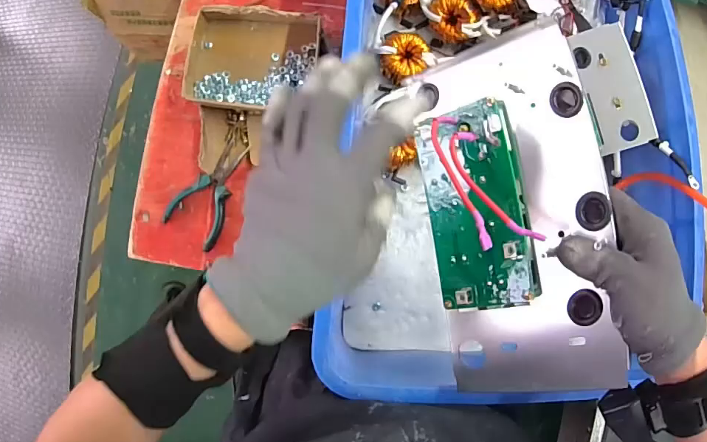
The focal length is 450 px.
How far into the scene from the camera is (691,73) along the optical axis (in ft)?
2.410

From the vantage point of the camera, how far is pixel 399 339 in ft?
1.863

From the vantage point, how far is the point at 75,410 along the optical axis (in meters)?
0.239

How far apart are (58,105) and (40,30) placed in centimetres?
42.4

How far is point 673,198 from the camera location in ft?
1.458

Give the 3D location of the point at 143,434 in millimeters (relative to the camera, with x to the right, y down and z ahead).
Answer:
(-140, 149, 260)

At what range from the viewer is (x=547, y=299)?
0.309 meters

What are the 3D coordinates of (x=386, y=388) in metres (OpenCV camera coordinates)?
(0.031, 0.152, 0.390)

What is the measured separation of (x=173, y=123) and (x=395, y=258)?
37.5 centimetres

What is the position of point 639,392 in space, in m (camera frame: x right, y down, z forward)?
(0.214, 0.131, 0.270)

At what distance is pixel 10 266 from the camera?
1.373 m

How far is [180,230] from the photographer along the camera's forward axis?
603 millimetres

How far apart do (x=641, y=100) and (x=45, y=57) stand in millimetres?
1938

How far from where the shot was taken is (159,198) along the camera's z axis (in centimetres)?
60.6

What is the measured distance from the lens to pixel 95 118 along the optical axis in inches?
55.66
